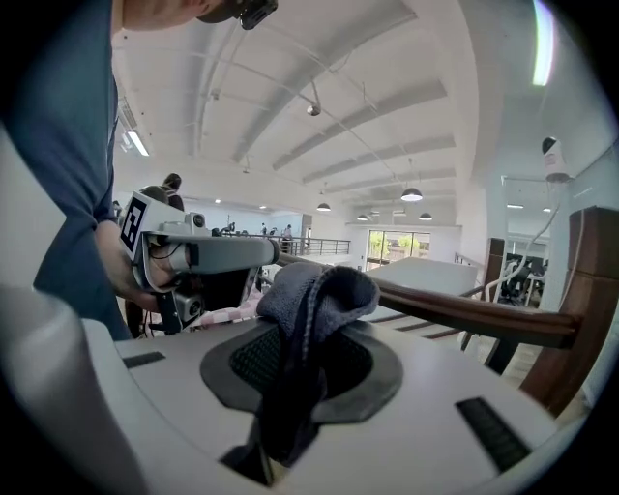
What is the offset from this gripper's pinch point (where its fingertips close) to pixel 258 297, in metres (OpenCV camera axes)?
(-0.301, 0.275, 0.750)

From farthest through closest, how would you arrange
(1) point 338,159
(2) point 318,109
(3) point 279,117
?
(1) point 338,159
(3) point 279,117
(2) point 318,109

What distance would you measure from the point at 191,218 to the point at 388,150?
450.7 cm

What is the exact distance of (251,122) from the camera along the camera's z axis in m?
2.60

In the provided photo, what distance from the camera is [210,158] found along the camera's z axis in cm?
386.4

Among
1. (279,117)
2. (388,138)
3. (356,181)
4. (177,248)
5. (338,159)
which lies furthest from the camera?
(356,181)

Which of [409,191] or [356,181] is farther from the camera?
[356,181]

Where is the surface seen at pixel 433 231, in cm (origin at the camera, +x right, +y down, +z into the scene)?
(524.9, -55.2, 501.2)

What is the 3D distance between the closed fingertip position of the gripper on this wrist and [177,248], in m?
0.12

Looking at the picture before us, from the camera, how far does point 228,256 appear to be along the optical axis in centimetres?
12.0

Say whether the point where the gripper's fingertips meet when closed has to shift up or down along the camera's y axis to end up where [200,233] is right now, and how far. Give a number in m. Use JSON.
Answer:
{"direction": "up", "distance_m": 0.067}

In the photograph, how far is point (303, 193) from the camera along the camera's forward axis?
5732 mm

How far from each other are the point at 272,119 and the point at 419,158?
12.109ft

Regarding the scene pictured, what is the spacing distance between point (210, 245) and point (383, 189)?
615.3 cm

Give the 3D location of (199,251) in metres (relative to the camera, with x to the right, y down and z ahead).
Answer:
(-0.092, 0.006, 0.108)

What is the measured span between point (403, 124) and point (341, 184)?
3.28m

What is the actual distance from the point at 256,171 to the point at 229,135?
5.621ft

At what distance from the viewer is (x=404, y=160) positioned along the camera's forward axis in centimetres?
327.7

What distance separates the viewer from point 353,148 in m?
3.44

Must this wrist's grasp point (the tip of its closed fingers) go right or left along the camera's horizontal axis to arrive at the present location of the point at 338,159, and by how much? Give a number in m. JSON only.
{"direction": "right", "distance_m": 0.925}

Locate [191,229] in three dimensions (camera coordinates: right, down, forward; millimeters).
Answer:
(-139, -18, 146)

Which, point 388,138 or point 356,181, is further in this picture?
point 356,181

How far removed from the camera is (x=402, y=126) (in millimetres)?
2234

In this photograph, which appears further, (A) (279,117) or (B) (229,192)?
(B) (229,192)

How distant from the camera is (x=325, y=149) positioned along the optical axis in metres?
3.63

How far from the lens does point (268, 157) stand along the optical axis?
4.24 metres

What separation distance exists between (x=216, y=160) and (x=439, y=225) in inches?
336.82
